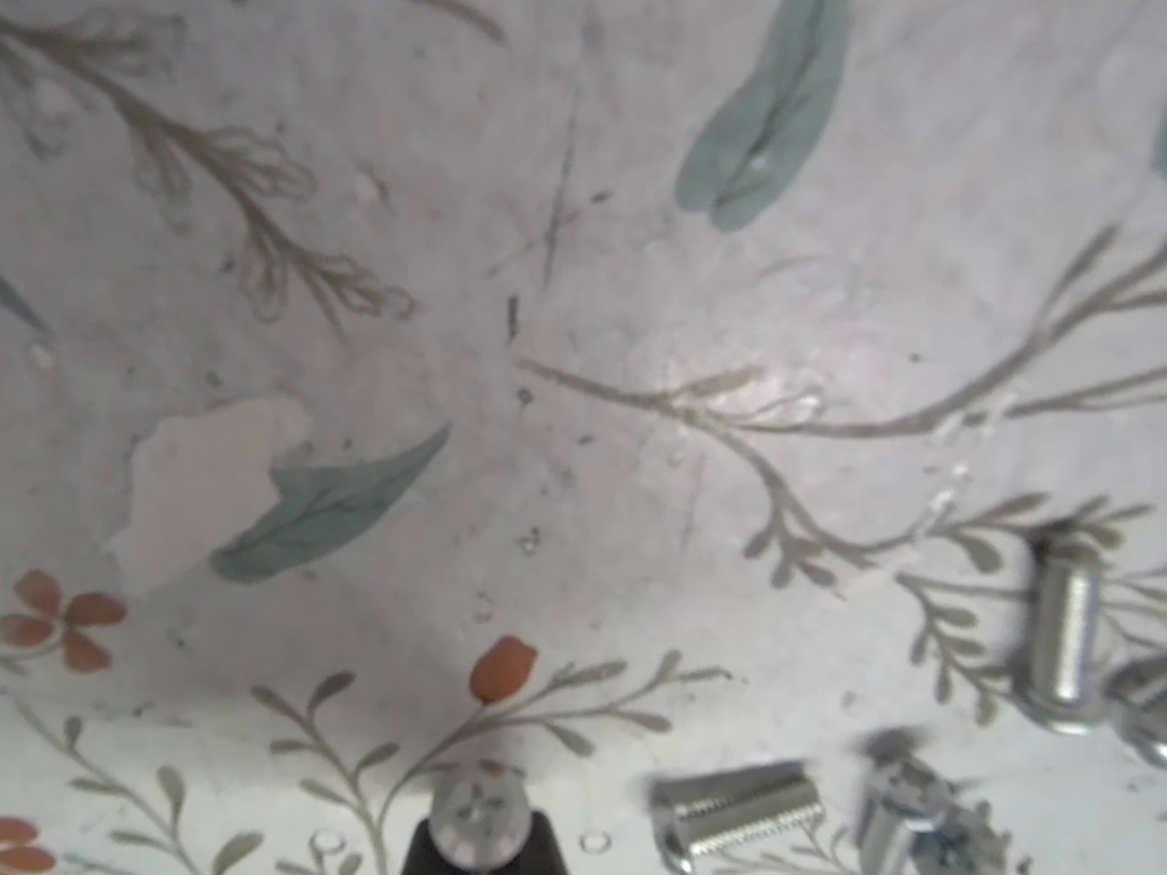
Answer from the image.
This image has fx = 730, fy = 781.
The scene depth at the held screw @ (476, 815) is 9.6 cm.
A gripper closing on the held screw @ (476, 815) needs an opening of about 1.4 cm.
